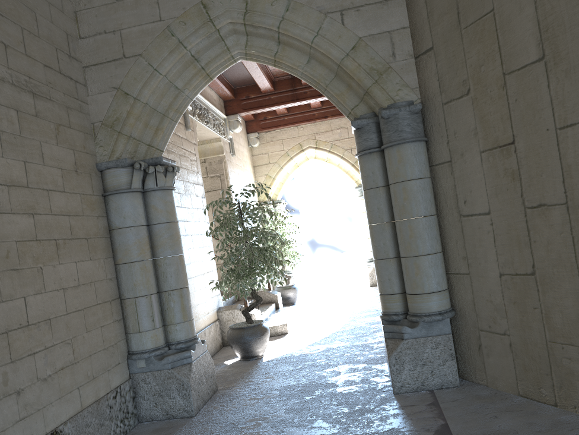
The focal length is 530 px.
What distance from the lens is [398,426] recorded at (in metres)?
2.70

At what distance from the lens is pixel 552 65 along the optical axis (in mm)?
2432

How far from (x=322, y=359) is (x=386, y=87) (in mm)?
2295

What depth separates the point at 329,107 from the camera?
8998mm

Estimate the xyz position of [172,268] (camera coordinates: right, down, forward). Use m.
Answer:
(-0.80, 0.35, 3.59)

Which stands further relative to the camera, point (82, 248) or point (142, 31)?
point (142, 31)

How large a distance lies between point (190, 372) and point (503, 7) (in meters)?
2.79

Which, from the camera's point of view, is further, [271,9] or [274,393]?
[274,393]

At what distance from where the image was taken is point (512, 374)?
2.89m

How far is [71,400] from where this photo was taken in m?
2.74

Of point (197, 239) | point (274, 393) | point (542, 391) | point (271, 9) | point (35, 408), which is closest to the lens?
point (35, 408)

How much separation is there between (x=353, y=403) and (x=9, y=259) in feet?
6.78

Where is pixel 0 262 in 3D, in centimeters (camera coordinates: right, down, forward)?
(-132, 21, 239)

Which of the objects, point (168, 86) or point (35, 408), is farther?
point (168, 86)

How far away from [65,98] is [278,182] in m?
6.20

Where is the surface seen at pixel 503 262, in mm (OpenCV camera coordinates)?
(1163, 244, 2852)

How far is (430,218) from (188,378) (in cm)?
186

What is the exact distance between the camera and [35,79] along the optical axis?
295 centimetres

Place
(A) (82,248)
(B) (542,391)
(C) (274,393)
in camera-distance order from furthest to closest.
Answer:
(C) (274,393)
(A) (82,248)
(B) (542,391)

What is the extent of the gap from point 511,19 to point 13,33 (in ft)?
8.38

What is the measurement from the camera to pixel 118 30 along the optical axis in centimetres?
350

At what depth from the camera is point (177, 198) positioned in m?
4.99

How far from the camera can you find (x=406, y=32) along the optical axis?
326cm
